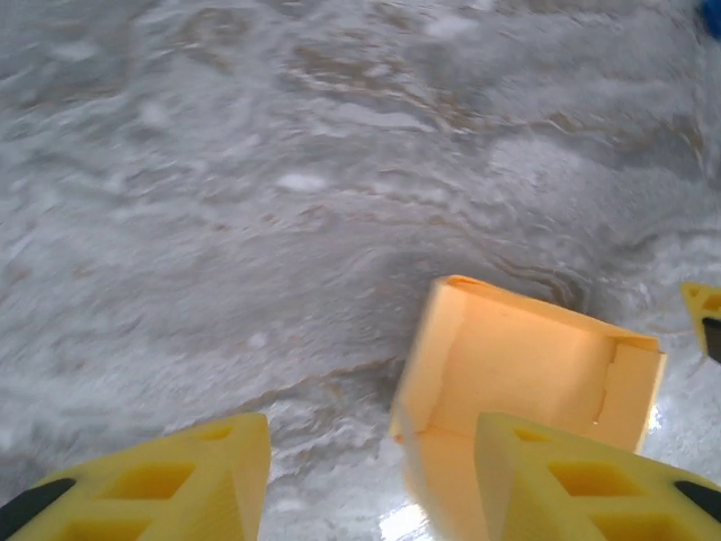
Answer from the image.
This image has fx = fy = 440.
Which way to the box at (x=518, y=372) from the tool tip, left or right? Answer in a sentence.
Horizontally, the box at (x=518, y=372) is offset from the gripper to the right.
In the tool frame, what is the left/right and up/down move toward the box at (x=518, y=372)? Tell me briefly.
Go 4.2 inches to the right and 5.1 inches down.
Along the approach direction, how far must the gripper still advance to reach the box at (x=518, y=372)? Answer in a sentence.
The approach-axis offset between the TCP and the box at (x=518, y=372) is 7.3 inches.
